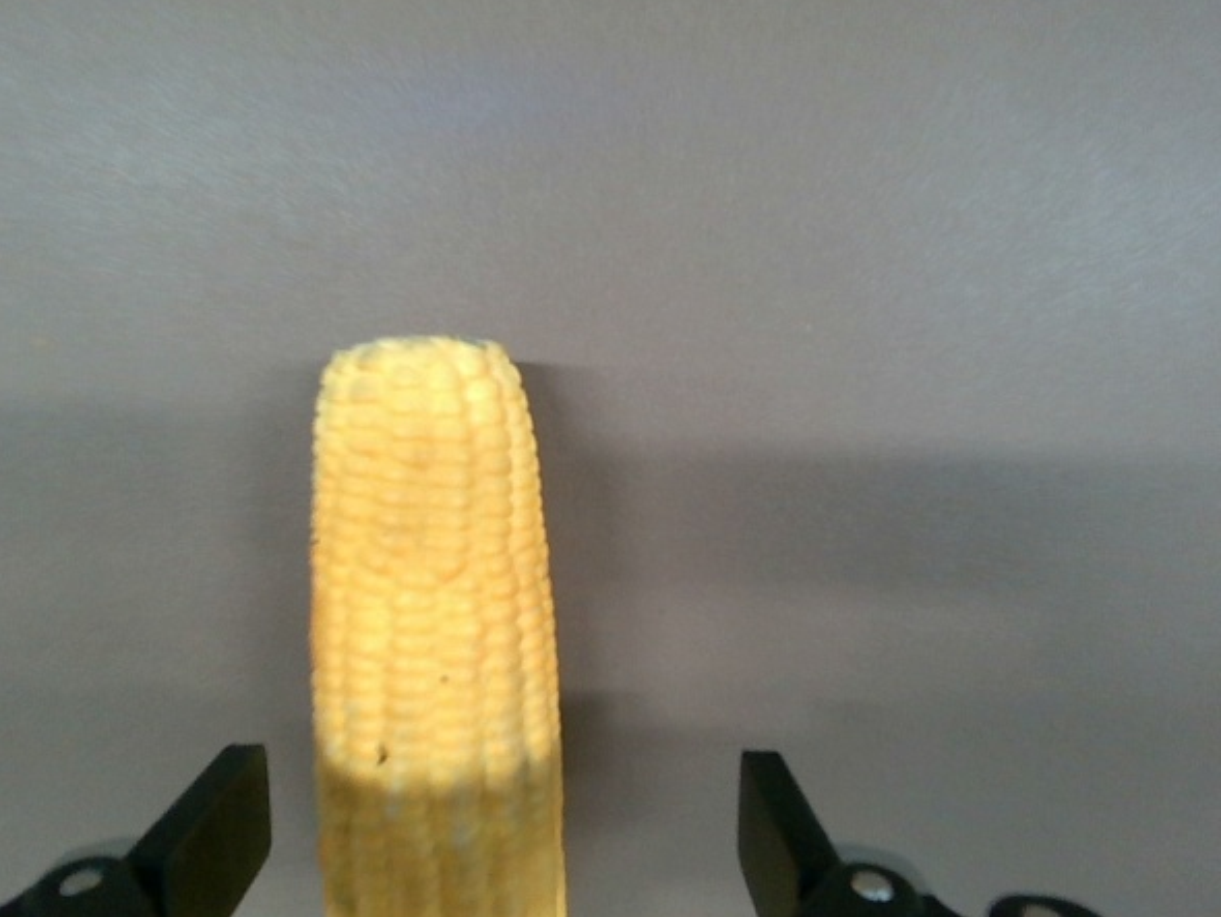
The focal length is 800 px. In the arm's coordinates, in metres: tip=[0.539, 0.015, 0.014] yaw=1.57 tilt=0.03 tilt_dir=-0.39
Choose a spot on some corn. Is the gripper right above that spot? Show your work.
Corn: pixel (431, 613)
Spot straight below the gripper: (511, 768)
Error right in the image ≈ -0.011 m
Error up in the image ≈ 0.041 m
Image right, in the arm's axes = (cos(yaw), sin(yaw)) = (cos(1.57), sin(1.57)) = (0.001, 1.000)
Image up, in the arm's axes = (-sin(yaw), cos(yaw)) = (-1.000, 0.001)
Move = error right * image right + error up * image up = -0.011 * (0.001, 1.000) + 0.041 * (-1.000, 0.001) = (-0.041, -0.011) m
New position = tip + move = (0.539, 0.015) + (-0.041, -0.011) = (0.498, 0.004) m
Distance to move = sqrt((-0.041)^2 + (-0.011)^2) = 0.042 m
Lined up (within 0.02 m)? 0.042 >= 0.02, so no
